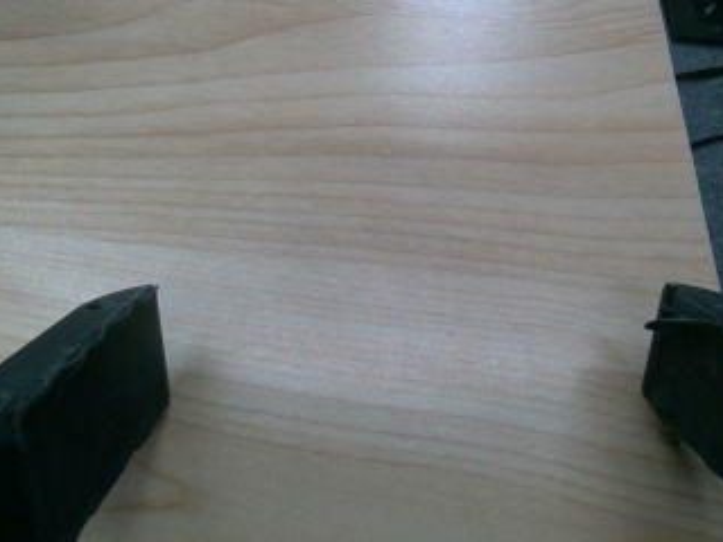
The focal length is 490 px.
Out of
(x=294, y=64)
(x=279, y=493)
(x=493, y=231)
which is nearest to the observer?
(x=279, y=493)

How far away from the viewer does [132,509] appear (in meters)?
0.087

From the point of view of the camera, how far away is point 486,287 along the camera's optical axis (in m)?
0.106

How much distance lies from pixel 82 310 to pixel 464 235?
7.7cm

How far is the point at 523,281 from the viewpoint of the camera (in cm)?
10.6

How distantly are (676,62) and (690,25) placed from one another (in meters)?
0.140

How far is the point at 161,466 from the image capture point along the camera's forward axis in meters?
0.090

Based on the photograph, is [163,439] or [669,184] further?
[669,184]

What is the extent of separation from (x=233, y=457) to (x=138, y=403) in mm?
23

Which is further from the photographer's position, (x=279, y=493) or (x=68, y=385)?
(x=279, y=493)

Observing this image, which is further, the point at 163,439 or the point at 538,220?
the point at 538,220

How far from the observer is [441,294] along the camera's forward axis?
0.344 feet

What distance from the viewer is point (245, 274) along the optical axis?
108mm

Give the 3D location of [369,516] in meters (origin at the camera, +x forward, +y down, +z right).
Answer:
(0.086, 0.043, 0.001)

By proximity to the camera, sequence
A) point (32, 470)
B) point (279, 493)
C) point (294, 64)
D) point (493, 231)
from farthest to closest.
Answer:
point (294, 64) → point (493, 231) → point (279, 493) → point (32, 470)

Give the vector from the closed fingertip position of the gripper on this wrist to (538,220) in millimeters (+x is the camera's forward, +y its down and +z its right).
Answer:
(1, -18, 32)

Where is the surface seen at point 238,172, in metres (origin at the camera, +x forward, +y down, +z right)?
(0.120, -0.024, -0.030)

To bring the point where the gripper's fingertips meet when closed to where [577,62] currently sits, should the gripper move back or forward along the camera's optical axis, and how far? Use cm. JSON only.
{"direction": "forward", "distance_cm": 2.5}

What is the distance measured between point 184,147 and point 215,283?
1.59 inches

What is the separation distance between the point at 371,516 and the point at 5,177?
117 millimetres

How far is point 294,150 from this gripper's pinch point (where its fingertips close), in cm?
4.6

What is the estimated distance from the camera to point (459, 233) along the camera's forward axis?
0.367 ft

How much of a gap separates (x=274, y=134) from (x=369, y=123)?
25mm

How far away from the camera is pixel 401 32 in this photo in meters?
0.143

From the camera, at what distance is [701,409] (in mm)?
72

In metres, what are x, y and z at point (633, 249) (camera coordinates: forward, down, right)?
(0.110, -0.005, 0.061)

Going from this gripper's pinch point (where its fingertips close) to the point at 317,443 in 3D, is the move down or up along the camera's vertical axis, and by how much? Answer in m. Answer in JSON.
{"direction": "down", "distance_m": 0.026}
